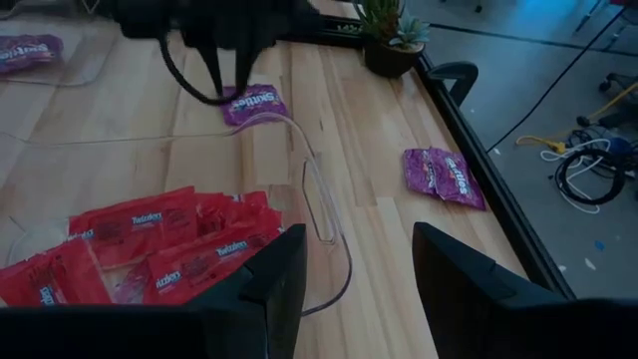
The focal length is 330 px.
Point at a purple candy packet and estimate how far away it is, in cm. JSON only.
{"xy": [417, 168], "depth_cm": 41.7}
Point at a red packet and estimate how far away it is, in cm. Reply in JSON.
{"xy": [141, 225], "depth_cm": 28.2}
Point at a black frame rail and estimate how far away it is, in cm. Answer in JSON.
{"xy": [462, 71], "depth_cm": 55.9}
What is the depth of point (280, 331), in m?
0.07
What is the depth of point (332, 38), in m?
0.57
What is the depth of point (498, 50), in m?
2.91
